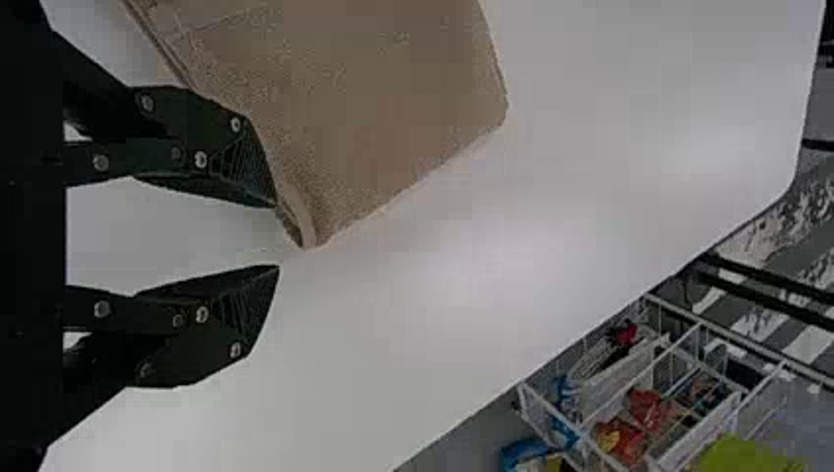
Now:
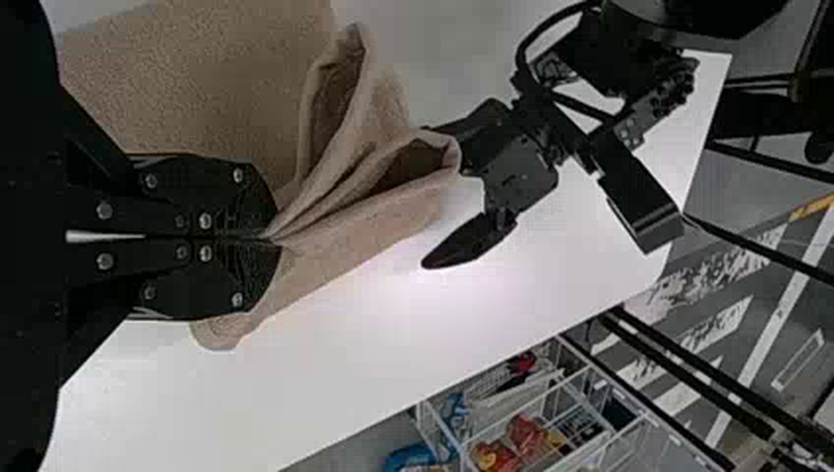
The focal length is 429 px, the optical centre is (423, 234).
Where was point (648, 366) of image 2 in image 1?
[759, 320]
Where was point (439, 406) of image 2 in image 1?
[544, 391]
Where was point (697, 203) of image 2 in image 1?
hidden
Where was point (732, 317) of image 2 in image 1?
out of view
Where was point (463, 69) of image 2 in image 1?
out of view
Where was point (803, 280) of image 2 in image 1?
out of view
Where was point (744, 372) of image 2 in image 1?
out of view
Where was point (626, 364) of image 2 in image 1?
[734, 321]
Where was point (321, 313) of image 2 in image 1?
[442, 258]
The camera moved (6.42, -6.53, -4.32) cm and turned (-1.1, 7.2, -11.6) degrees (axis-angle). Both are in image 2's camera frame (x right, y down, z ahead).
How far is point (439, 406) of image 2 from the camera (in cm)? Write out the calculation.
Same point in image 1: (544, 391)
Lens distortion: small
Corrected for the turn = (544, 391) rotated by (1.1, -7.2, 11.6) degrees = (455, 394)
Disparity in x = 455 - 439 = 16 px
Pixels from centre = 455 - 423 = 32 px
Depth = (focal length · move right - pixels from centre · move ahead) / disparity = (429 · 6.42 - 32 · (-4.32)) / 16 = (2754.18 - (-138.24)) / 16 = 2892.42 / 16 = 180.8 cm
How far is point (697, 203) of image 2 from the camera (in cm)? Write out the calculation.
Same point in image 1: hidden, so can't triangulate
Estimated depth ≈ 253.9 cm
